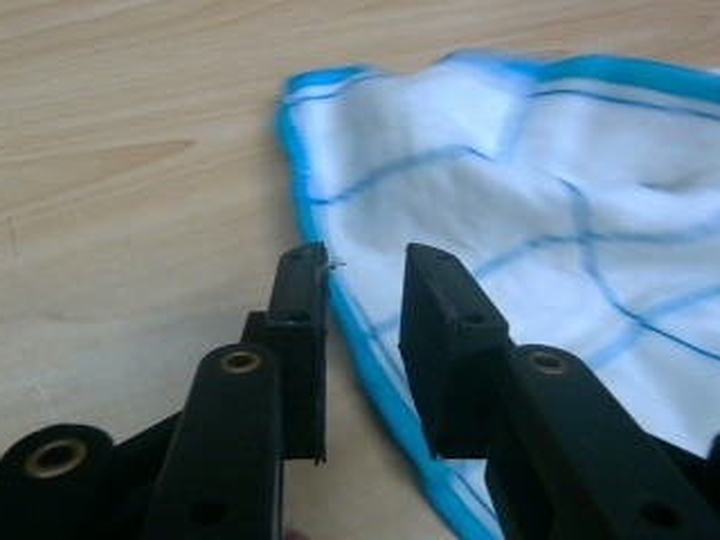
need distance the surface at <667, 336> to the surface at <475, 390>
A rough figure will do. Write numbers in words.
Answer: Twelve centimetres.
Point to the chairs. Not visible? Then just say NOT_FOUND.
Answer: NOT_FOUND
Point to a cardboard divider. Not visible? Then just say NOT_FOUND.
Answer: NOT_FOUND
